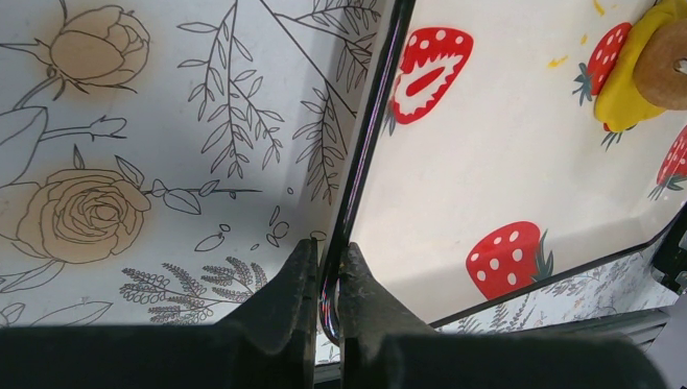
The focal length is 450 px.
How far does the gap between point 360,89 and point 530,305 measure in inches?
9.46

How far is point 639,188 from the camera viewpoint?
1.065ft

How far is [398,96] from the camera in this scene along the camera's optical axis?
14.5 cm

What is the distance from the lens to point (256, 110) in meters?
0.119

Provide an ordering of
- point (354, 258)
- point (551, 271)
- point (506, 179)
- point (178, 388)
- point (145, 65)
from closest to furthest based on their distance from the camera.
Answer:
point (178, 388) < point (145, 65) < point (354, 258) < point (506, 179) < point (551, 271)

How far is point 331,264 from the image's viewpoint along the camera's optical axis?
0.142 m

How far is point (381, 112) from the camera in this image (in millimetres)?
137

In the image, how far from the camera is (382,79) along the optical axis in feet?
0.432

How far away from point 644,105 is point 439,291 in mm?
154

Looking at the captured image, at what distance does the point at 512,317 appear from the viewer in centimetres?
30.3

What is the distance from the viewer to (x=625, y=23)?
0.206m

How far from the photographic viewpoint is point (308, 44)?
0.119 meters

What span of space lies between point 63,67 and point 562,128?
20.7cm

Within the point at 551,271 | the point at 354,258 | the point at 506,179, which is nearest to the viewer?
the point at 354,258

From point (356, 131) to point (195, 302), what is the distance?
73mm

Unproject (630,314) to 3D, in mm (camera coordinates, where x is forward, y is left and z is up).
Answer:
(527, -334, -140)

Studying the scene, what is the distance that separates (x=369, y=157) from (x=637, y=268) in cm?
41.8

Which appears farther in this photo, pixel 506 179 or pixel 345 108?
pixel 506 179

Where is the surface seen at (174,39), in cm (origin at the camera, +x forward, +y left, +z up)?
(9.9, 3.8, 3.5)

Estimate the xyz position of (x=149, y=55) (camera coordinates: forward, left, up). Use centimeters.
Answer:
(9.7, 4.3, 3.1)

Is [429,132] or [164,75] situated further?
[429,132]

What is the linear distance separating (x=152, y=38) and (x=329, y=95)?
51 mm

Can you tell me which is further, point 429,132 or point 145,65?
point 429,132
